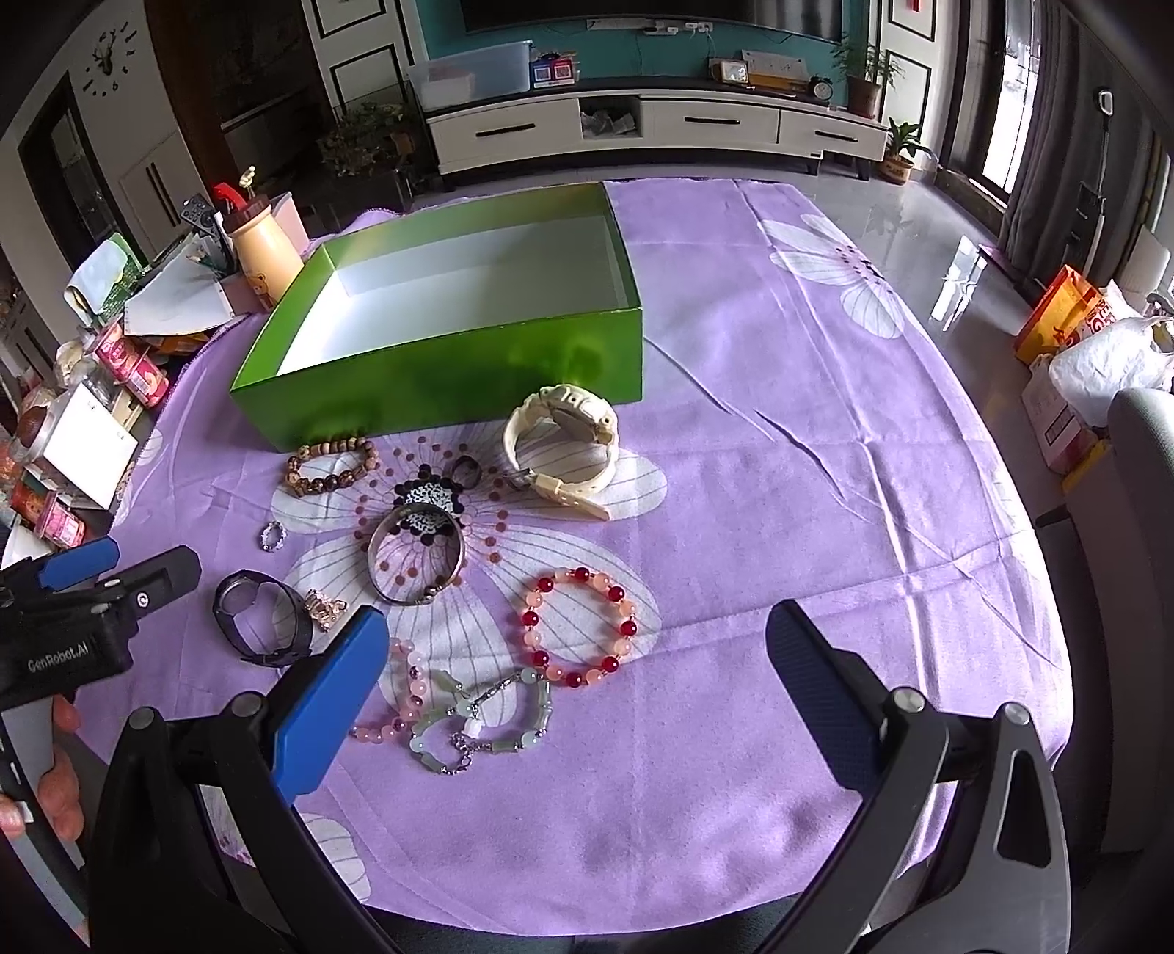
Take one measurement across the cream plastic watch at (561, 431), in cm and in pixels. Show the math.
Actual size ≈ 6.3 cm
Opposite edges: (553, 500), (568, 384)
Apparent size = √((568 − 553)² + (500 − 384)²) = 117 px
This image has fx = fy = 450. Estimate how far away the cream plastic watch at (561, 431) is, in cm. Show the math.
Distance from the camera = focal length × actual size ÷ apparent size = 450 × 6.3 ÷ 117 = 24.2 cm
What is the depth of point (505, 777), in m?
0.174
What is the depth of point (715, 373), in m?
0.293
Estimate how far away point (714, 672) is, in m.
0.192
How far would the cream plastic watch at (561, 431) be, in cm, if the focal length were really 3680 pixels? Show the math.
Distance from the camera = focal length × actual size ÷ apparent size = 3680 × 6.3 ÷ 117 = 198.2 cm
